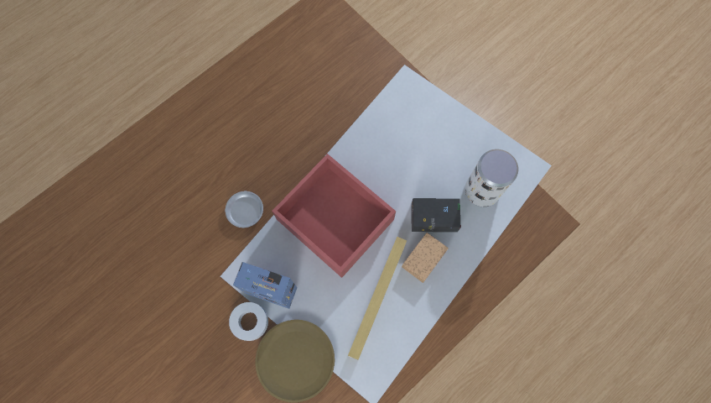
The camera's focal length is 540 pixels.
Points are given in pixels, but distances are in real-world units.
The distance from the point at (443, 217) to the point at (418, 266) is 9.6 centimeters.
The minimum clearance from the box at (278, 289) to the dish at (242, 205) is 8.2 centimeters.
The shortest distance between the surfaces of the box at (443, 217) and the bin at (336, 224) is 3.1 centimeters.
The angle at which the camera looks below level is 73°.
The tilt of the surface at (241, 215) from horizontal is 0°.
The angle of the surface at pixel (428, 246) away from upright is 90°.
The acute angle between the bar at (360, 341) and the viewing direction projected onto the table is 24°.
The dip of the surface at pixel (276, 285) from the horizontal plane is 0°.
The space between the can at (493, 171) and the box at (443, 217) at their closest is 2.3 centimeters.
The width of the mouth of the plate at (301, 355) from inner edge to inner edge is 12.6 centimeters.
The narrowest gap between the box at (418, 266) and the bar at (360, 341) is 0.8 centimeters.
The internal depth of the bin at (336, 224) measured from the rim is 5.1 centimeters.
